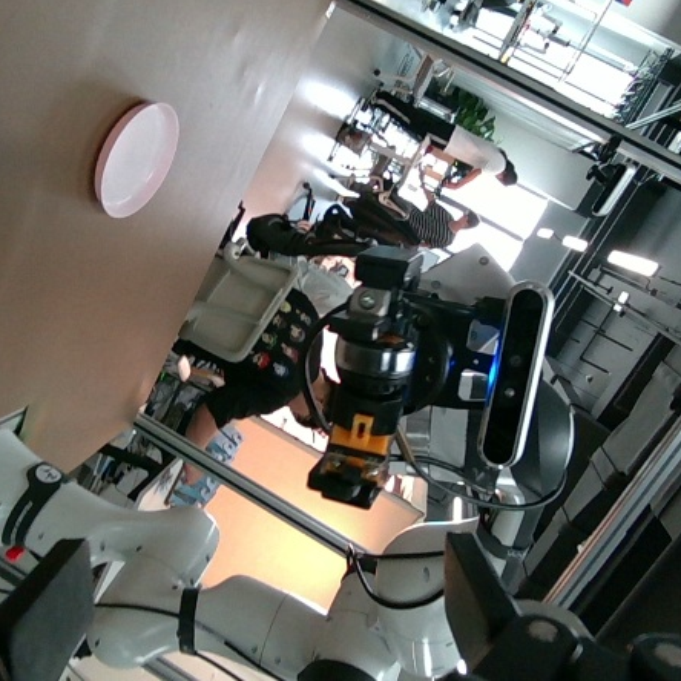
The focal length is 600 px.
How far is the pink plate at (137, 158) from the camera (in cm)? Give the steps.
Actual span ≈ 18.5 cm
Edges: (107, 214), (163, 103)
Span in the image = √((163 - 107)² + (214 - 103)²) = 124 px
Distance from the camera = focal length · actual span / span in the image = 600 · 18.5 / 124 = 89.5 cm
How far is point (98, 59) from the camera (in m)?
0.709
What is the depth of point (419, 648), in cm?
63.7
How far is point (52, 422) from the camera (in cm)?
112.2
